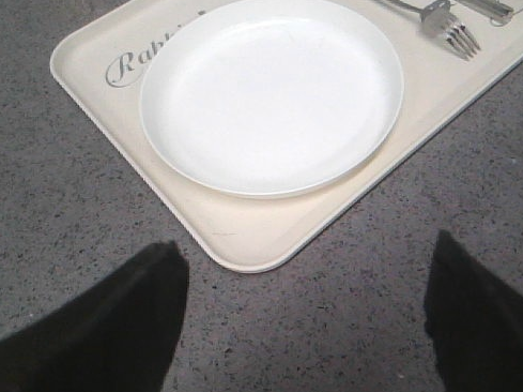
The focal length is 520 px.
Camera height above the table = 29.0 cm
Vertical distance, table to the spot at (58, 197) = 0.0 cm
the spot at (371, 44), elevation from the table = 1.5 cm
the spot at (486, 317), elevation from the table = 19.8 cm
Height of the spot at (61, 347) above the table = 21.7 cm
